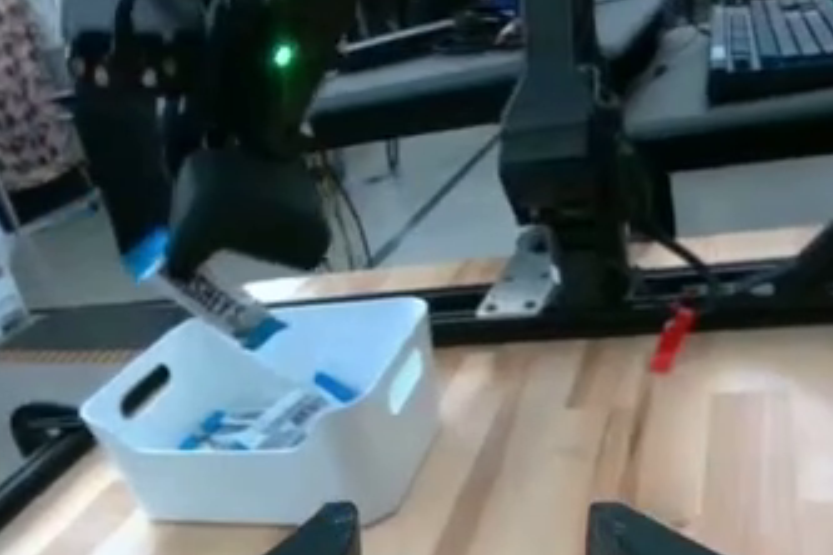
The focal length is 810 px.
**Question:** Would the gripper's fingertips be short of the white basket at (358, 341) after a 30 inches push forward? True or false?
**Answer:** False.

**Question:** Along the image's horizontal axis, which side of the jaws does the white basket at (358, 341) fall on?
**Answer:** Left.

